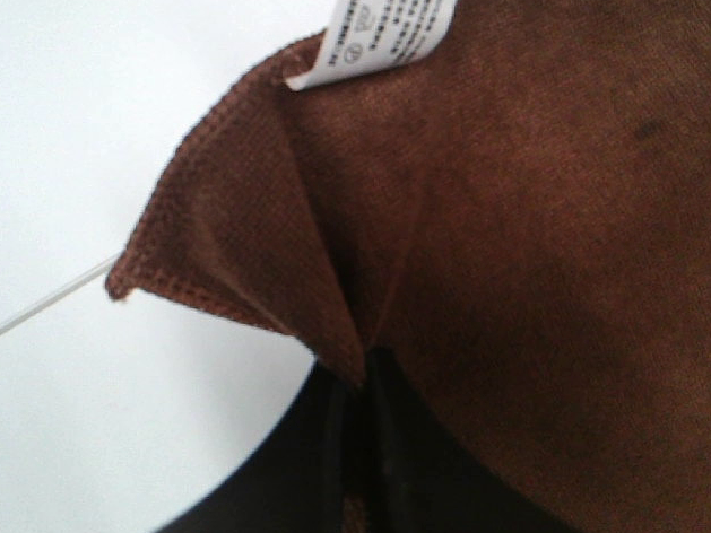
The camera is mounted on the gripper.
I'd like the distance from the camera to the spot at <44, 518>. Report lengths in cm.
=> 23.9cm
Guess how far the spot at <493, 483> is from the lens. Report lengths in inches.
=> 2.8in
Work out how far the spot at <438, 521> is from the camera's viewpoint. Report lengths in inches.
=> 2.5in
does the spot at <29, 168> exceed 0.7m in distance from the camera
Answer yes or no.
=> no
